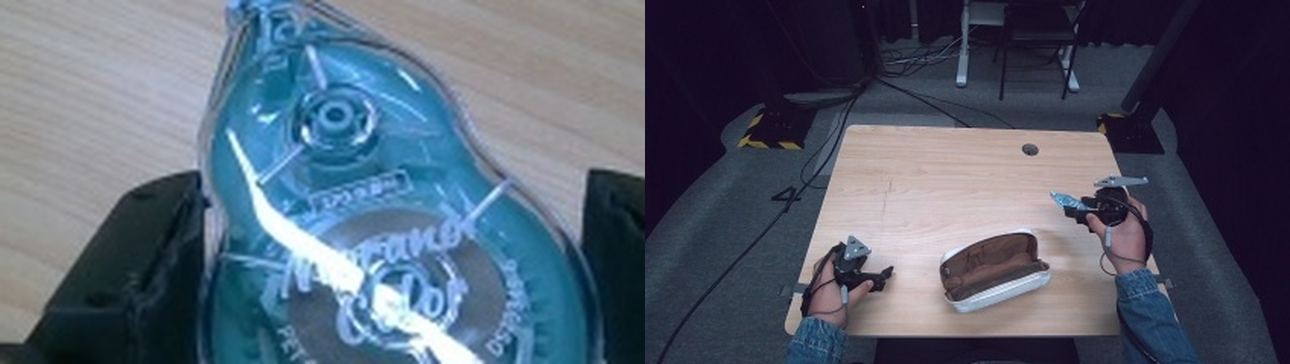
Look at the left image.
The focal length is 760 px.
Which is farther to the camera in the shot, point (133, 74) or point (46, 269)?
point (133, 74)

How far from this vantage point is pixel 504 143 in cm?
21.8

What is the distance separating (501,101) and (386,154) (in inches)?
5.76

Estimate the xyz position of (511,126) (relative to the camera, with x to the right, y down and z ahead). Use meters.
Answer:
(0.056, -0.016, 0.221)

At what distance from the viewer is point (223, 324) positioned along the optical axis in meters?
0.086

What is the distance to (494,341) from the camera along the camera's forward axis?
80mm

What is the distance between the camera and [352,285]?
0.271ft

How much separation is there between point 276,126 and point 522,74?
15.5 cm

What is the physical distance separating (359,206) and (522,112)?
0.491 feet

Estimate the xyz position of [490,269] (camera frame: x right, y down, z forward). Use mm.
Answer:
(18, 9, 82)

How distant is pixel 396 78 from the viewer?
9.3cm

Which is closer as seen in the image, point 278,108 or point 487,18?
point 278,108

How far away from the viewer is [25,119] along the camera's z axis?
0.774ft

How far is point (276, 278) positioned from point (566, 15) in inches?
7.33

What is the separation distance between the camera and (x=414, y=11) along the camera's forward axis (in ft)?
0.801

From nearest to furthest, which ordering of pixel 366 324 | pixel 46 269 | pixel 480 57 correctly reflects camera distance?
pixel 366 324 < pixel 46 269 < pixel 480 57

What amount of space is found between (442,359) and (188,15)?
19.6cm

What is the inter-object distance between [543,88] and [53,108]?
15.1cm

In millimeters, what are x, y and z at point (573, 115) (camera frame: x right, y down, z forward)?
(74, -19, 221)

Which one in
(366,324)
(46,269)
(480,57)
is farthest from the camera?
(480,57)

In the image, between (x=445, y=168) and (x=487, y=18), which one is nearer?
(x=445, y=168)

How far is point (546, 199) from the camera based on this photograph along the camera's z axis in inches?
8.22

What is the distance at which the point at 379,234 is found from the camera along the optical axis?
0.276ft
